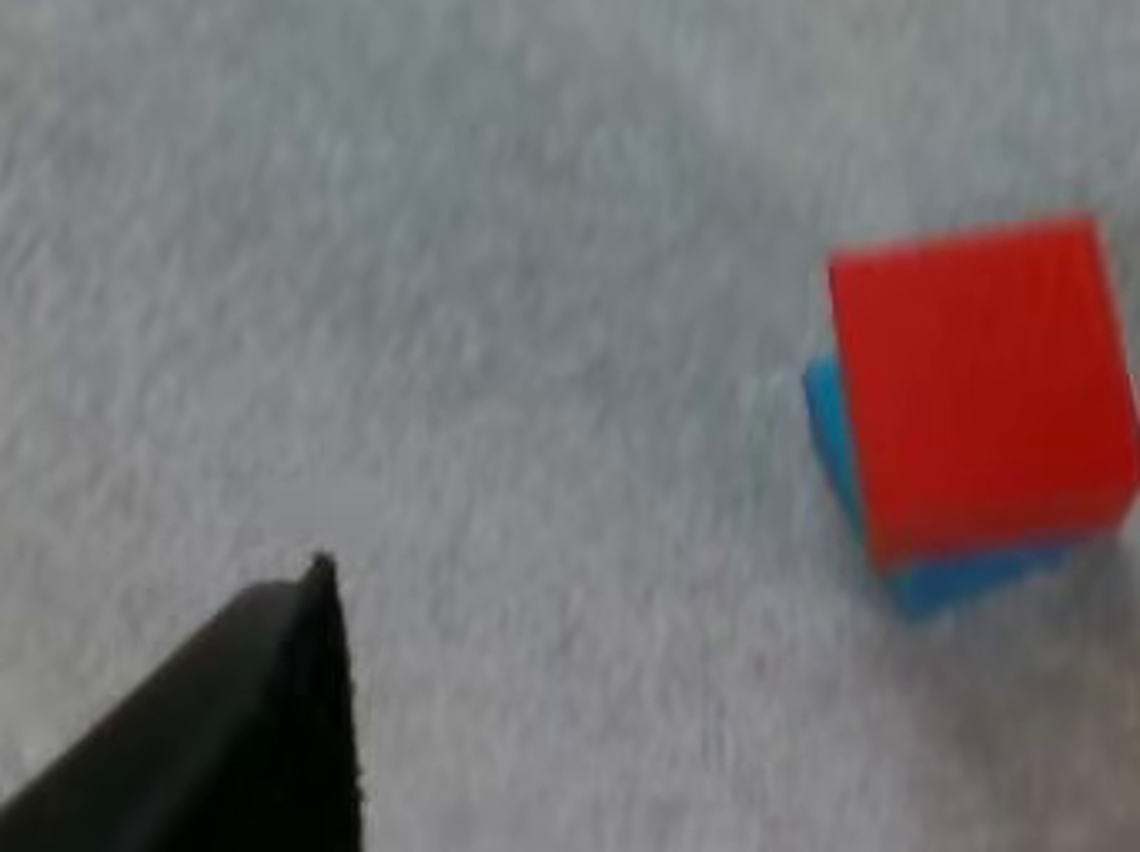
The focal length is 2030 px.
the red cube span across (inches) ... 1.5
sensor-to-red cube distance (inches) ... 11.1
